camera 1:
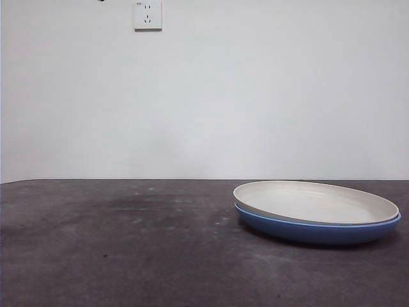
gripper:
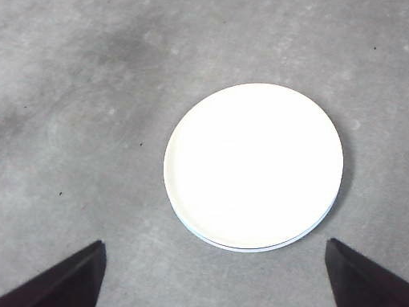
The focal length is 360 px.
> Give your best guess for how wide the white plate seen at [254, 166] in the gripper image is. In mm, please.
206 mm.
